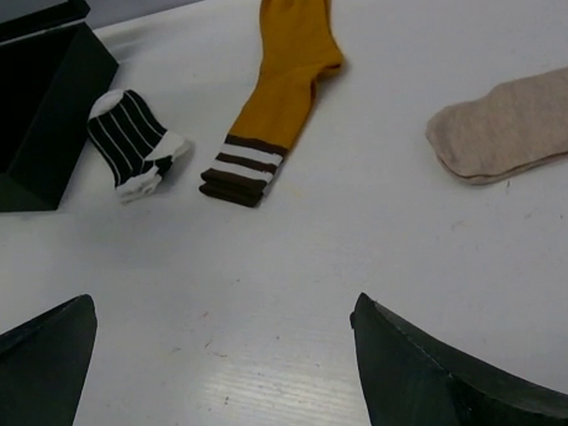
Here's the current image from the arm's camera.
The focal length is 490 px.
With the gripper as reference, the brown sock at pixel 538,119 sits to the right.
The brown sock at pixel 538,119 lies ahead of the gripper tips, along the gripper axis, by 232 millimetres.
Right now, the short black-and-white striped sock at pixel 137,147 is 450 millimetres from the gripper tips.
